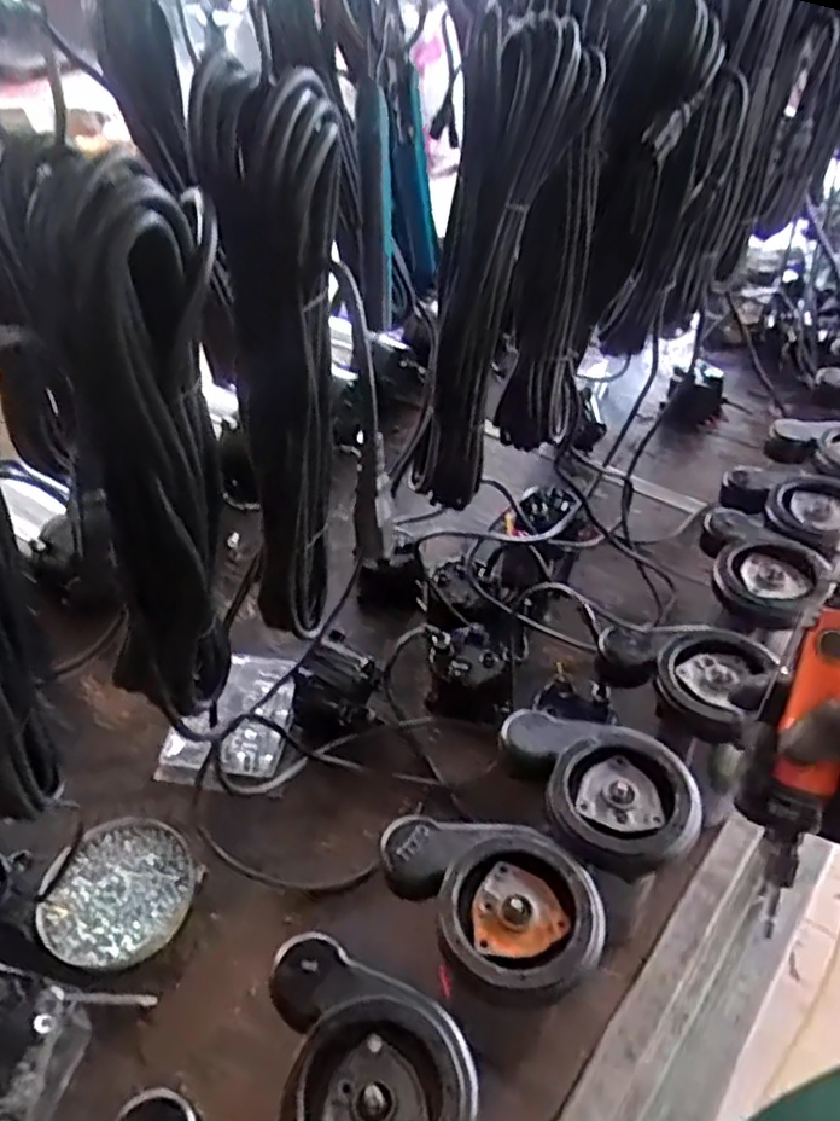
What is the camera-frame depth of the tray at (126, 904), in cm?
76.4
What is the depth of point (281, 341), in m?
0.42
